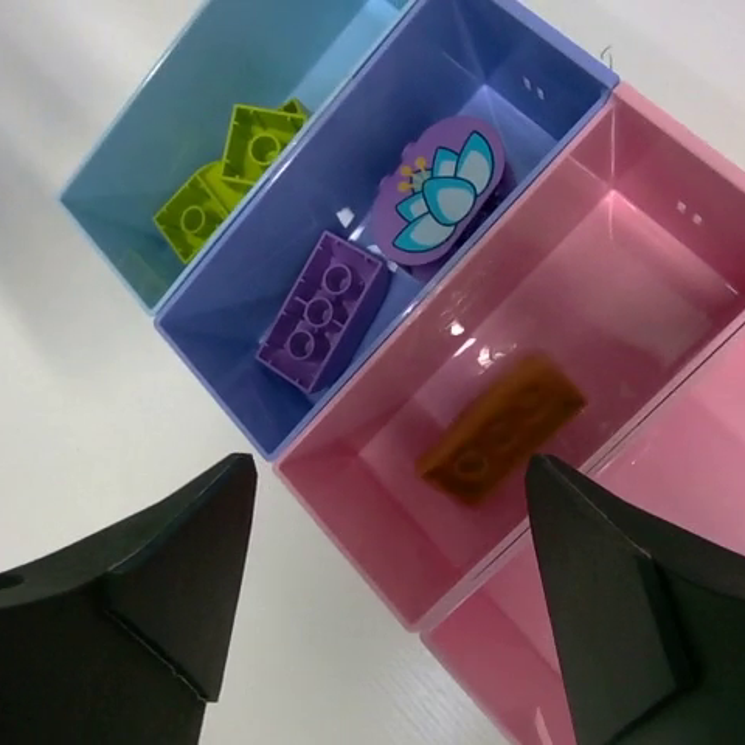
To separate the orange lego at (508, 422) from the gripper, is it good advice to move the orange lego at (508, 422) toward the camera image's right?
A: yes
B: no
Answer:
A
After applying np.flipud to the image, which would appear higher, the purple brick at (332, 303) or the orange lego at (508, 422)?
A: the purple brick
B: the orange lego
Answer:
B
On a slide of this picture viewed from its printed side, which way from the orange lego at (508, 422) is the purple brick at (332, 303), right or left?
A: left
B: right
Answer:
A
